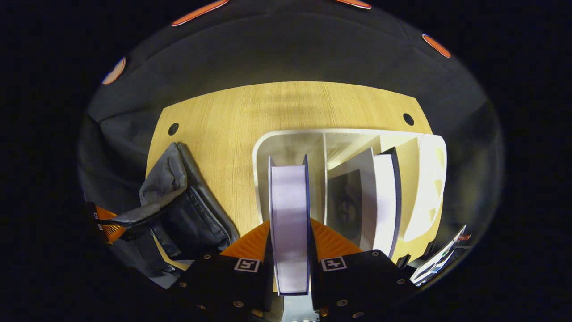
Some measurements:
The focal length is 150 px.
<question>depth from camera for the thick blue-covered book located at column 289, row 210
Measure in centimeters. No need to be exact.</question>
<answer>12 centimeters</answer>
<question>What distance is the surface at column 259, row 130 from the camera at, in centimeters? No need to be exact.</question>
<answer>37 centimeters</answer>
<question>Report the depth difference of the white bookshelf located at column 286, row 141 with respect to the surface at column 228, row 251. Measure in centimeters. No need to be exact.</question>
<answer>10 centimeters</answer>
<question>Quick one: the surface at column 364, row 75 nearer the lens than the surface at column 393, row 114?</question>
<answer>yep</answer>
